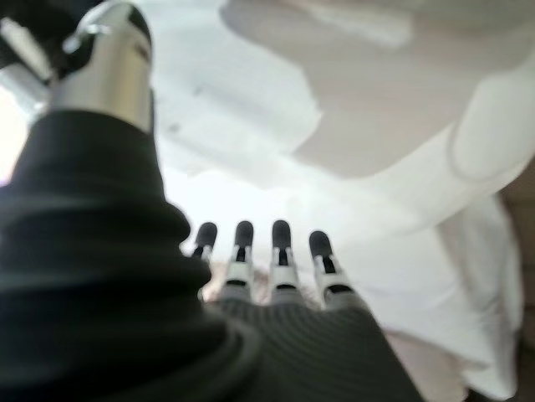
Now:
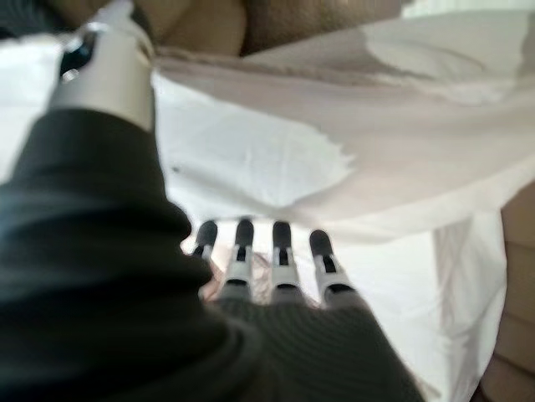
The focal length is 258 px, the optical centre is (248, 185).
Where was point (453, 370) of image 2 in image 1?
[492, 340]
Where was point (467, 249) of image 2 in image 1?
[469, 222]
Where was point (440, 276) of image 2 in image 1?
[452, 258]
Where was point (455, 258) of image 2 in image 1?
[460, 235]
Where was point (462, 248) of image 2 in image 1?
[464, 223]
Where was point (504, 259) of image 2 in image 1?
[504, 218]
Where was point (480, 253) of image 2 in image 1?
[481, 221]
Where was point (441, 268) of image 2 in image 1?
[451, 250]
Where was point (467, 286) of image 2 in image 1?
[480, 257]
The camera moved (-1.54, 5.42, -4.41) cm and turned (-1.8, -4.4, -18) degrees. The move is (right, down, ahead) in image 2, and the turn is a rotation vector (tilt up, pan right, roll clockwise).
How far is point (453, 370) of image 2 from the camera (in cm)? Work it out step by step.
Same point in image 1: (492, 340)
Lens distortion: too large to triangulate
Depth ≈ 56.3 cm
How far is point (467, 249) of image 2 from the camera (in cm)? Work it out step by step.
Same point in image 1: (469, 222)
Lens distortion: too large to triangulate
Depth ≈ 47.2 cm
